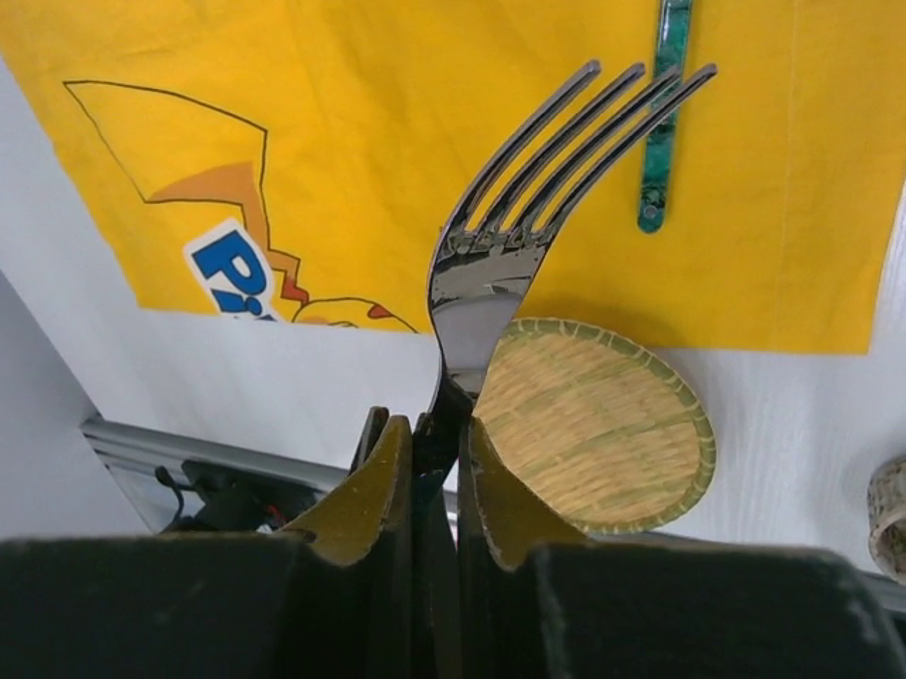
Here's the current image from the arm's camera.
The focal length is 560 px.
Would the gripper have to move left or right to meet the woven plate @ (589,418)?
Easy: right.
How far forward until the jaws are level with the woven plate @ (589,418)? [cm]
11 centimetres forward.
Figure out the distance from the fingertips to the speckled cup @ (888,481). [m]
Looks like 0.28 metres.
